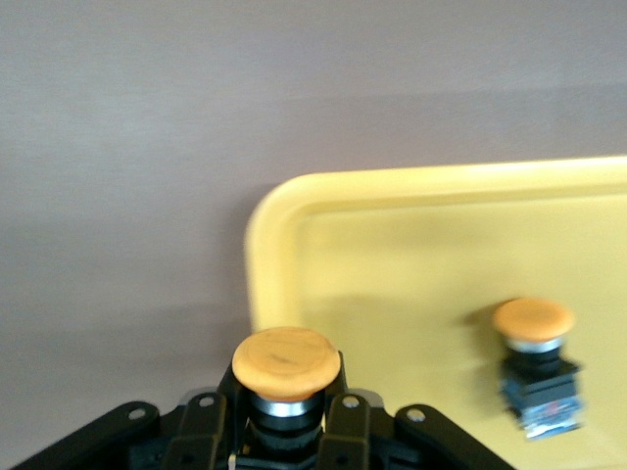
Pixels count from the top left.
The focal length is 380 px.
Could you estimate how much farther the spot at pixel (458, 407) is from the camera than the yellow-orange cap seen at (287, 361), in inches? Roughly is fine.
5 inches
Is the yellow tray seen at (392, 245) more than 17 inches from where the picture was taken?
Nope
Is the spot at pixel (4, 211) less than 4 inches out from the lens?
Nope
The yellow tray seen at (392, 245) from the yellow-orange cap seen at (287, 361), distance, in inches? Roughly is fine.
5 inches
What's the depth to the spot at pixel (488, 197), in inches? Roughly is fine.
8 inches
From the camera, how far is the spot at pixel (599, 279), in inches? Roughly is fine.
9 inches
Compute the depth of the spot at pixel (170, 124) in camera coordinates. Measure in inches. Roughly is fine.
8 inches
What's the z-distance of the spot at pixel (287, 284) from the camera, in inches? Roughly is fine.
8 inches
